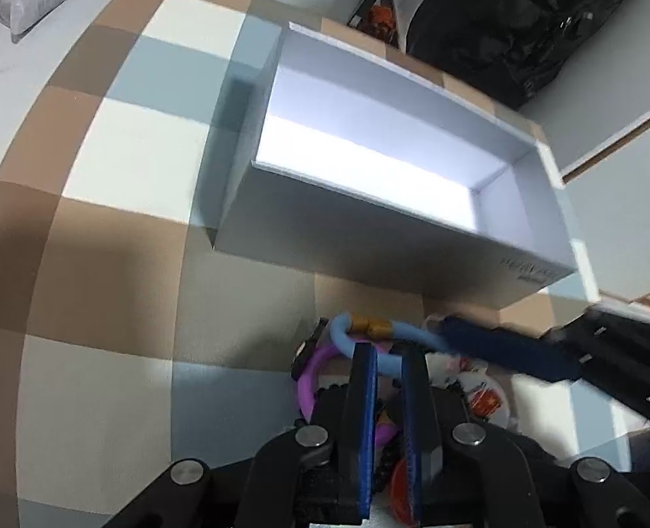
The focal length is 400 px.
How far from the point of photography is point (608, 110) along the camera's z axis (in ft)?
1.337

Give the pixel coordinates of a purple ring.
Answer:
[312, 376]

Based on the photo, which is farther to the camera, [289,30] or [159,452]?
[289,30]

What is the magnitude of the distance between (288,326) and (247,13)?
9.33 inches

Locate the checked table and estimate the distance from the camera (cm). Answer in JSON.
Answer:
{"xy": [81, 220], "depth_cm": 15.3}

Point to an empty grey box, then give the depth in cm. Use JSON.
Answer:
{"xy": [393, 181], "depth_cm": 24.8}

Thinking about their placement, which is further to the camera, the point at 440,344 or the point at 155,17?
the point at 155,17

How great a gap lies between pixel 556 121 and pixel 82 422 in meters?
0.629

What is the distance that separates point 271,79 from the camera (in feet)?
0.496

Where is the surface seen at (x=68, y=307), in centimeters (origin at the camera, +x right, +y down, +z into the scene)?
(-10.4, 1.7, 13.7)

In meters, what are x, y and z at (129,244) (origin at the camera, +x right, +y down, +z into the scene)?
(-0.085, -0.008, 0.160)

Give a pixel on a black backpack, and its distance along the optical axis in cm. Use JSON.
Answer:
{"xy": [537, 6], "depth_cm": 38.8}

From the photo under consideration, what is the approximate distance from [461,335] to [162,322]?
0.124 m

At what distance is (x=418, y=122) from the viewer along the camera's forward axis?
0.227 m

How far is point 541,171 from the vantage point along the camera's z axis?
22.9 cm

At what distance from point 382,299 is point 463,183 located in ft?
0.404

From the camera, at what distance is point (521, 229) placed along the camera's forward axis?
0.236 metres

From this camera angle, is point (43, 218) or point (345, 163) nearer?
point (43, 218)

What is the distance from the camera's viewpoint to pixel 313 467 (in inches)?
2.99

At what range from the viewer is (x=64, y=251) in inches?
5.69

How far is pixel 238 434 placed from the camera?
14.8 centimetres
